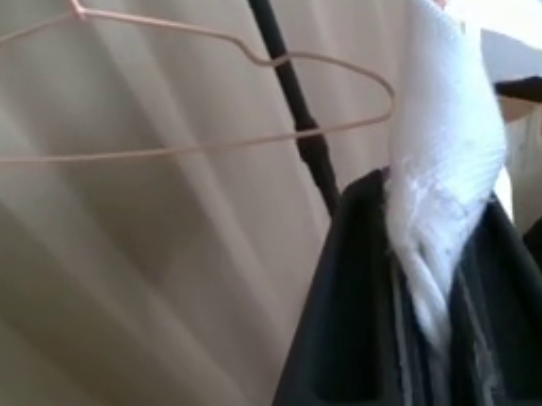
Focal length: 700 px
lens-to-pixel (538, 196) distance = 145 centimetres
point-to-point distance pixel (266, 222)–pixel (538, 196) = 62 centimetres
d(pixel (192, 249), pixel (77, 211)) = 24 centimetres
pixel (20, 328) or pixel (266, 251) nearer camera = pixel (20, 328)
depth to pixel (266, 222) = 124 centimetres
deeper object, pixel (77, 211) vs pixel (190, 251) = pixel (190, 251)
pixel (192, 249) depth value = 109 centimetres
